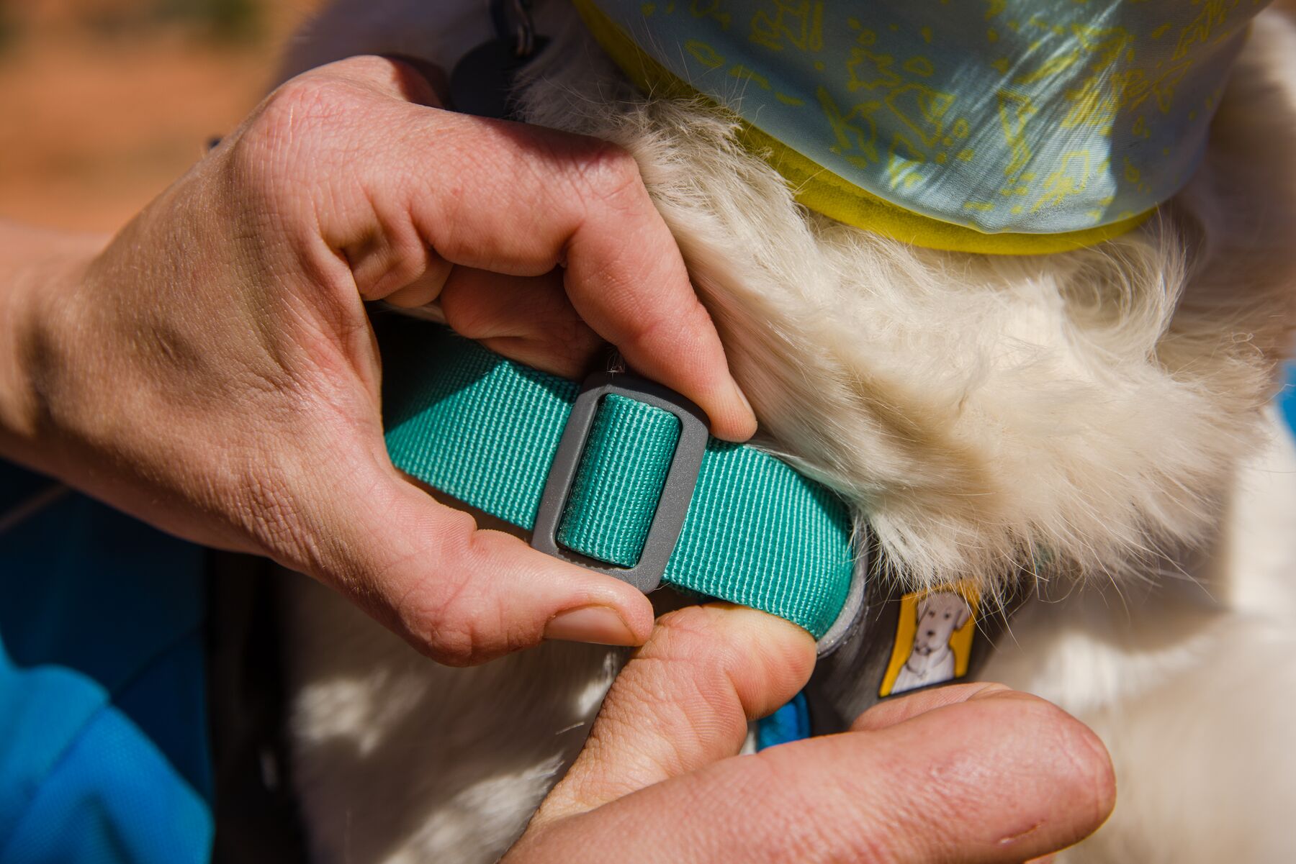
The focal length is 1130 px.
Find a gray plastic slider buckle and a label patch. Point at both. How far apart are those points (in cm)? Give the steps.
Gray plastic slider buckle: pixel (669, 491), depth ~ 17.5 cm
Label patch: pixel (931, 639), depth ~ 19.3 cm
Offset across the image ~ 5.2 cm
Depth offset = 19.3 - 17.5 = 1.8 cm
Total distance = sqrt(offset across the image**2 + depth offset**2) = sqrt(5.2**2 + 1.8**2) = 5.5 cm
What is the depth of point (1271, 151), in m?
0.203
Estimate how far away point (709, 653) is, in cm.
17.0
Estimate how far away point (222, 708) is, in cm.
22.7
